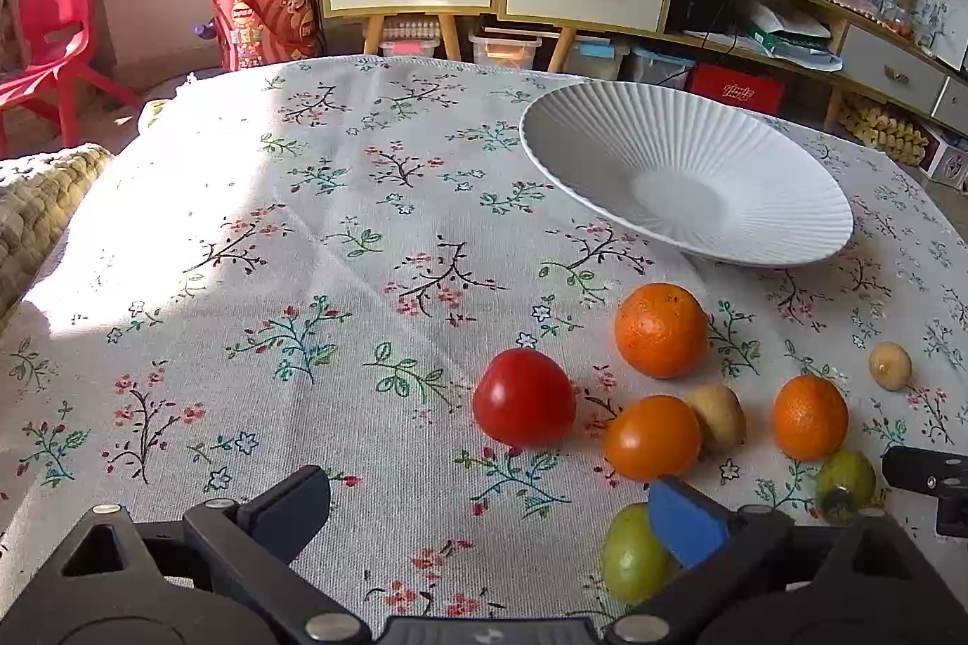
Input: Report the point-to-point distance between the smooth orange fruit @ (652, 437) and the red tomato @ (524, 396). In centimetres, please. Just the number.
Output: 4.9
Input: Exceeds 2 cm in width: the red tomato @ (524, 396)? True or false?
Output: true
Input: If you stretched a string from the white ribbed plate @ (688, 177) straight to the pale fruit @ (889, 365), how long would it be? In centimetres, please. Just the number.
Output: 18.1
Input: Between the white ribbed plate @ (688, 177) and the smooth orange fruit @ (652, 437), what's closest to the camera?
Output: smooth orange fruit
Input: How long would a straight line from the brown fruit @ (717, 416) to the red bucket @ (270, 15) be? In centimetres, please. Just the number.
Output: 123.9
